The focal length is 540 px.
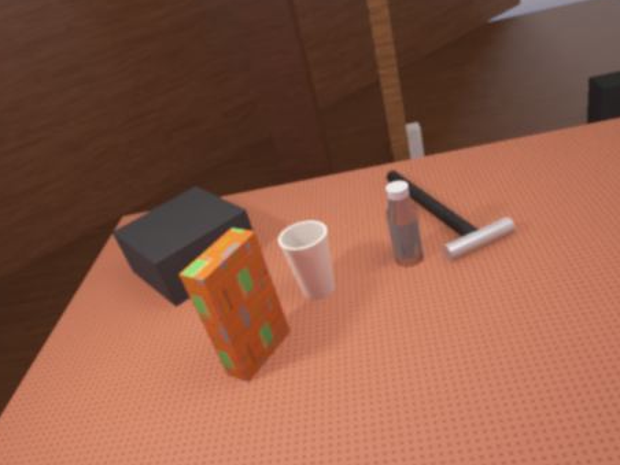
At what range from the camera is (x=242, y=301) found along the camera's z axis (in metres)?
0.658

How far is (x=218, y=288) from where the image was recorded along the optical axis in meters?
0.623

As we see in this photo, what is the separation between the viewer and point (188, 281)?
620mm

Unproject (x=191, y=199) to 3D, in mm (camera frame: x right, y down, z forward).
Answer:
(-210, -57, 973)

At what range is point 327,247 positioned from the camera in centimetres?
76.0

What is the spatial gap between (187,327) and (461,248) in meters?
0.421

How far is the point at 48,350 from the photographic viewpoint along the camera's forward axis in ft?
2.791

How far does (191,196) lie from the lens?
38.69 inches

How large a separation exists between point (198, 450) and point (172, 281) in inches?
11.68

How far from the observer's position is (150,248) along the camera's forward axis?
85.8 centimetres

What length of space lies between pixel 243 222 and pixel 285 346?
25.2 cm

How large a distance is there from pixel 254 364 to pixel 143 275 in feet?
1.079

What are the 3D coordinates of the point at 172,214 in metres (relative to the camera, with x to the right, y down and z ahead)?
(-0.235, -0.030, 0.941)

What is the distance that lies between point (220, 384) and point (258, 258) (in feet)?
0.568

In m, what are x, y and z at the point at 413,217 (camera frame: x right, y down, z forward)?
(0.147, -0.021, 0.766)

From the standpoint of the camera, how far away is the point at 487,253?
78.8cm

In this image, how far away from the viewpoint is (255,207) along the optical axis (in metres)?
1.081
